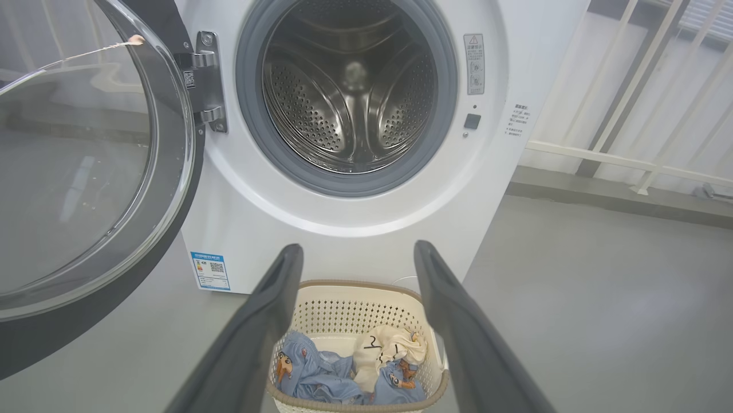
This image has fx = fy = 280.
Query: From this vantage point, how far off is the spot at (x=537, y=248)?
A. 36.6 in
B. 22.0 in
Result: A
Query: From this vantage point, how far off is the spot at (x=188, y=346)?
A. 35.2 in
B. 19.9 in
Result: B
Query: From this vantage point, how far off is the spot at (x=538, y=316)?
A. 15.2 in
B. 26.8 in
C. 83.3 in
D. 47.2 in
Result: B
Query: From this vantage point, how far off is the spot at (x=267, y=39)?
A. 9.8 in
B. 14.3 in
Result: B
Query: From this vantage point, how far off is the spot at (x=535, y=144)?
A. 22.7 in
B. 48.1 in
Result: B
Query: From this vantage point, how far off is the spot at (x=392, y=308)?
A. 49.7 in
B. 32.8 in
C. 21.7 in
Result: C
